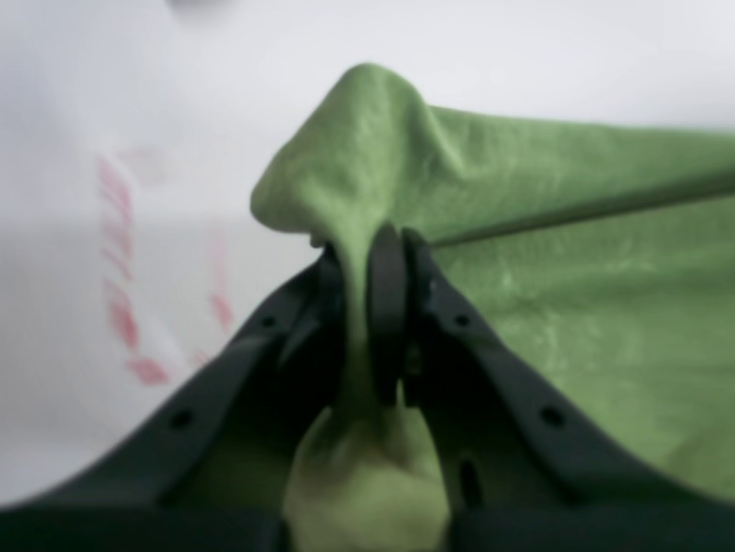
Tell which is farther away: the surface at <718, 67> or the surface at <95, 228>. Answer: the surface at <95, 228>
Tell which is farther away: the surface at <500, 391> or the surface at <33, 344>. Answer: the surface at <33, 344>
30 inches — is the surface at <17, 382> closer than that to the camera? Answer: yep
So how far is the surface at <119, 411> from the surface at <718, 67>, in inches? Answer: 18 inches
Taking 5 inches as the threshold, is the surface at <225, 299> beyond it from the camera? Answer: yep
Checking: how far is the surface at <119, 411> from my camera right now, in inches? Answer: 12 inches
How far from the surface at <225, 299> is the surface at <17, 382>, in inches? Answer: 7 inches
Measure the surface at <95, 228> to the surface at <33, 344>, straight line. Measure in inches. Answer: 4 inches
